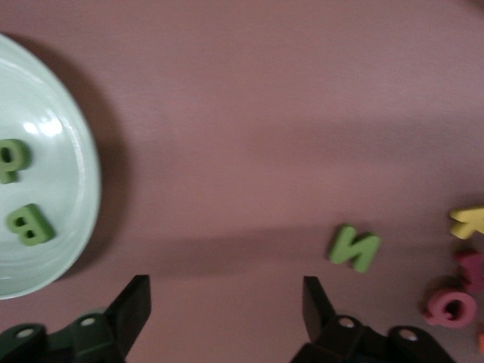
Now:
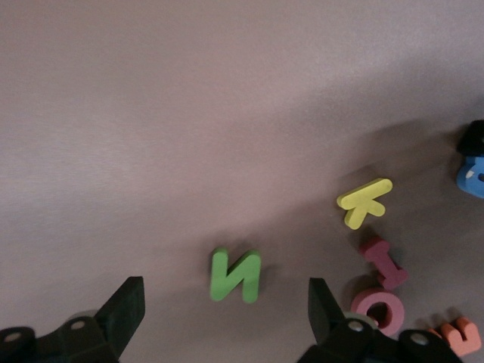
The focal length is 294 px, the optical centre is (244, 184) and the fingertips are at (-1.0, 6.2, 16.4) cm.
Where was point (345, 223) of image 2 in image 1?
[450, 231]
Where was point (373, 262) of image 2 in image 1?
[465, 269]
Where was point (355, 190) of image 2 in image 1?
[471, 208]
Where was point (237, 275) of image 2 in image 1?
[357, 248]
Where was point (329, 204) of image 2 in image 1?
[443, 213]
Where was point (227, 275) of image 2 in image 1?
[349, 246]
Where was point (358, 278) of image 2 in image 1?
[444, 277]
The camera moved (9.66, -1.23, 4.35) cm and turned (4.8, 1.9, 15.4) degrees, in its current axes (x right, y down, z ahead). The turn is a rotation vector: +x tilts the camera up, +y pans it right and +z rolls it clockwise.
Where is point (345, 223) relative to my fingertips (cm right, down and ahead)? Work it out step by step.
In image 1: (450, 231)
Lens distortion: small
With the camera's turn undone = (450, 231) rotated by (-4.8, -1.9, -15.4) degrees = (446, 200)
Disparity in x = 446 - 345 = 101 px
Pixels from centre = 446 - 244 = 202 px
Depth = (focal length * move right - pixels from centre * move ahead) / disparity = (294 * 9.66 - 202 * 4.35) / 101 = (2840.04 - 878.7) / 101 = 1961.34 / 101 = 19.4 cm
Right of the camera = (x - centre x) * depth / focal length = (345 - 244) * 19.4 / 294 = 6.7 cm
Down from the camera = (y - centre y) * depth / focal length = (223 - 184) * 19.4 / 294 = 2.6 cm
Offset = (right, down, depth) - fingertips = (6.7, 2.6, 19.4) - (-1.0, 6.2, 16.4) = (7.7, -3.6, 3.0) cm
Between the fingers? no
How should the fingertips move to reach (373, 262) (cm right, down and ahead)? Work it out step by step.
In image 1: (465, 269)
Lens distortion: small
With the camera's turn undone = (465, 269) rotated by (-4.8, -1.9, -15.4) degrees = (472, 233)
Disparity in x = 472 - 373 = 99 px
Pixels from centre = 472 - 244 = 228 px
Depth = (focal length * move right - pixels from centre * move ahead) / disparity = (294 * 9.66 - 228 * 4.35) / 99 = (2840.04 - 991.8) / 99 = 1848.24 / 99 = 18.7 cm
Right of the camera = (x - centre x) * depth / focal length = (373 - 244) * 18.7 / 294 = 8.2 cm
Down from the camera = (y - centre y) * depth / focal length = (262 - 184) * 18.7 / 294 = 5.0 cm
Offset = (right, down, depth) - fingertips = (8.2, 5.0, 18.7) - (-1.0, 6.2, 16.4) = (9.2, -1.2, 2.3) cm
Between the fingers? no
